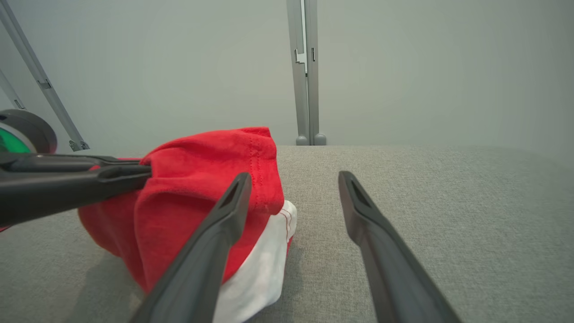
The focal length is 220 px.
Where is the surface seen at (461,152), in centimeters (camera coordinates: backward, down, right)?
(-33.8, -1.3, 26.8)

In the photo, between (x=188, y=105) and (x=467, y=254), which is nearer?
(x=467, y=254)

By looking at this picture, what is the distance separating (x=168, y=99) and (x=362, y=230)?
0.817 m

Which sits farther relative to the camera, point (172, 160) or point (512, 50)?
point (512, 50)

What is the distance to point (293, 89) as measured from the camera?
25.44 inches

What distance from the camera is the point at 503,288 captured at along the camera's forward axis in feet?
0.529

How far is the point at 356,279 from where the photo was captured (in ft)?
0.582

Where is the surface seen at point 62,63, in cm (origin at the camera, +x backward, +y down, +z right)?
(-74.5, -34.2, -79.9)

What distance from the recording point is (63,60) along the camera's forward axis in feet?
2.419

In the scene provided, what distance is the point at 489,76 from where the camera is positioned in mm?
544

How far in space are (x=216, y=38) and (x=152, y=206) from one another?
0.629 meters

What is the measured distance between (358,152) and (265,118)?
40.6 cm

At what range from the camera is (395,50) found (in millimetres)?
558

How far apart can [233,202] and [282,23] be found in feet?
1.991

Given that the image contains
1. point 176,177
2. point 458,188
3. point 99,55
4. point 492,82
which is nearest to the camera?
point 176,177

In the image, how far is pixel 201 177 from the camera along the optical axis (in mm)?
125

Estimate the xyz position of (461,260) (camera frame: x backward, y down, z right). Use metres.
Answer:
(-0.184, 0.085, 0.147)

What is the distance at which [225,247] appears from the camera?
0.076 metres

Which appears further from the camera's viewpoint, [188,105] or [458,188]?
[188,105]

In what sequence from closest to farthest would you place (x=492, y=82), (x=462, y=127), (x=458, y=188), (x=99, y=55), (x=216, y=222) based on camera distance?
(x=216, y=222) → (x=458, y=188) → (x=492, y=82) → (x=462, y=127) → (x=99, y=55)

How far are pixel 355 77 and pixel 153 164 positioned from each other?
60.0 centimetres

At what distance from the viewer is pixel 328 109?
668mm

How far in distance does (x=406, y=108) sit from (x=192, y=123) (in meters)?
0.681
